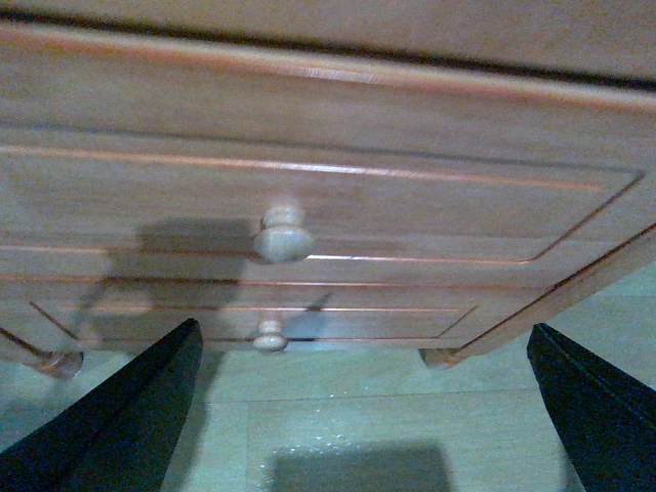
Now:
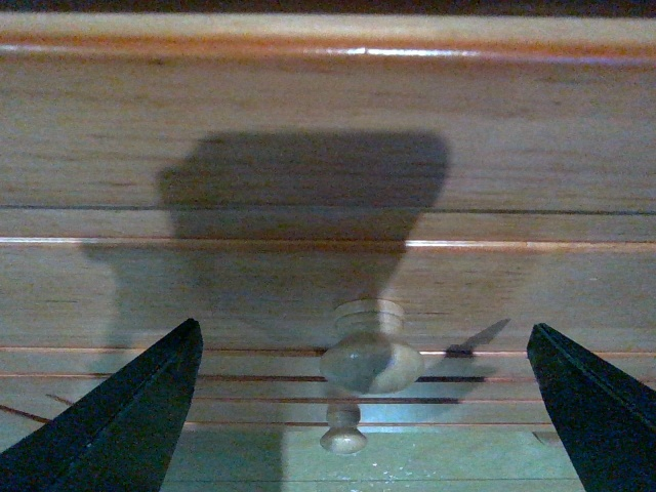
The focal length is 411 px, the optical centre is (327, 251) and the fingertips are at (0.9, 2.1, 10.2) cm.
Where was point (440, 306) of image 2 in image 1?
[324, 208]
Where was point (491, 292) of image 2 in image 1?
[355, 202]
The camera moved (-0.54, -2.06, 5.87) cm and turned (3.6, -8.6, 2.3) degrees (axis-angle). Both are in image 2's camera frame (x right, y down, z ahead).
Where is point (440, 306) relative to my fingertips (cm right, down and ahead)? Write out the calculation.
Same point in image 1: (324, 208)
Lens distortion: small
Without the rotation = (324, 208) rotated by (-3.6, 8.6, -2.3) degrees = (385, 233)
Parallax in y = 233 - 306 = -73 px
Pixels from centre = 233 - 251 = -18 px
Depth = (focal length × move down - pixels from centre × move ahead) / parallax = (411 × (-2.06) - (-18) × 5.87) / (-73) = (-846.66 - (-105.66)) / (-73) = -741 / (-73) = 10.2 cm
Right of the camera = (x - centre x) × depth / focal length = (440 - 327) × 10.2 / 411 = 2.8 cm
Down from the camera = (y - centre y) × depth / focal length = (306 - 251) × 10.2 / 411 = 1.4 cm
From the fingertips = (right, down, depth) - fingertips = (2.8, 1.4, 10.2) - (0.9, 2.1, 10.2) = (1.9, -0.7, 0.0) cm
Would closing now pinch that exact spot? yes
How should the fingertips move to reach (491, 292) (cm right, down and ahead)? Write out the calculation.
Same point in image 1: (355, 202)
Lens distortion: small
Without the rotation = (355, 202) rotated by (-3.6, 8.6, -2.3) degrees = (416, 225)
Parallax in x = 416 - 491 = -75 px
Pixels from centre = 416 - 327 = 89 px
Depth = (focal length × move right - pixels from centre × move ahead) / parallax = (411 × (-0.54) - 89 × 5.87) / (-75) = (-221.94 - 522.43) / (-75) = -744.37 / (-75) = 9.9 cm
Right of the camera = (x - centre x) × depth / focal length = (491 - 327) × 9.9 / 411 = 4.0 cm
Down from the camera = (y - centre y) × depth / focal length = (292 - 251) × 9.9 / 411 = 1.0 cm
From the fingertips = (right, down, depth) - fingertips = (4.0, 1.0, 9.9) - (0.9, 2.1, 10.2) = (3.1, -1.1, -0.3) cm
Would closing now pinch that exact spot? maybe
